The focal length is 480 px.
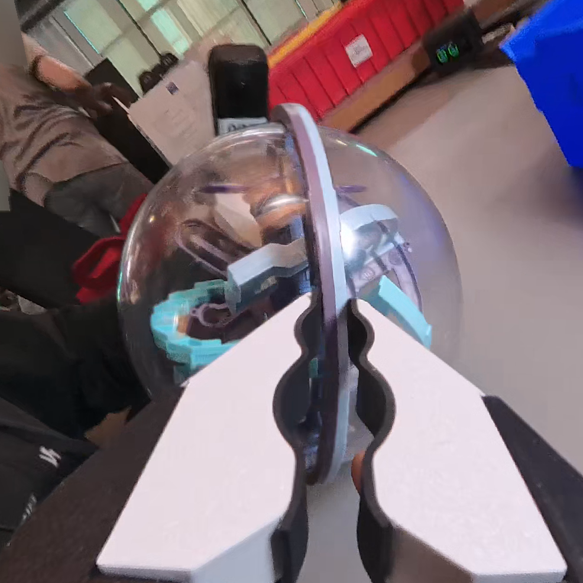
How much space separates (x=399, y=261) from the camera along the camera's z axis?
0.17 m

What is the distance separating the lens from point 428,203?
0.19 meters

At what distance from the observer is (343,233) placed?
15.8 centimetres

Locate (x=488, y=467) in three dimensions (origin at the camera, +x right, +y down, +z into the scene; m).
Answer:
(0.033, 0.029, 0.073)

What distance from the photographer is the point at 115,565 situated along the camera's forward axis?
63 mm

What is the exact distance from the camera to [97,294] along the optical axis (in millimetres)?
1265

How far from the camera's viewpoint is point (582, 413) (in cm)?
20.0

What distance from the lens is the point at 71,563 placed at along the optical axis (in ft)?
0.21

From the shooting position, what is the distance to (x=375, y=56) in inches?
34.21

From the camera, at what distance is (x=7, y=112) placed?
5.519 ft
